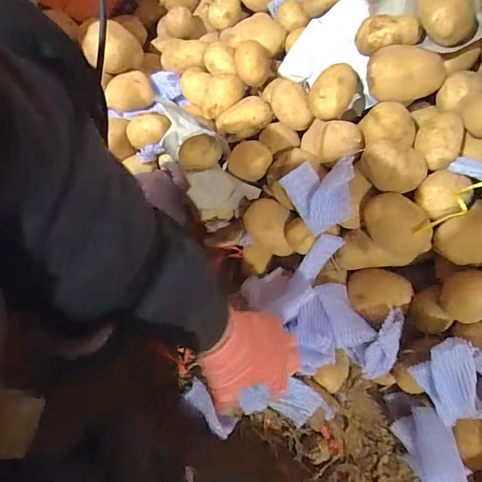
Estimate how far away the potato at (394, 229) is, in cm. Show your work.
Opposite edges: (363, 221), (429, 221)
Real size ≈ 8.9 cm
Size in the image = 429 - 363 = 66 px
Focal length ≈ 420 px
Distance = focal length · real size / size in the image = 420 · 8.9 / 66 = 56.6 cm
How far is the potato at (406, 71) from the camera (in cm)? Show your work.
Opposite edges: (366, 74), (446, 74)
Real size ≈ 11.0 cm
Size in the image = 446 - 366 = 80 px
Distance = focal length · real size / size in the image = 420 · 11.0 / 80 = 57.8 cm
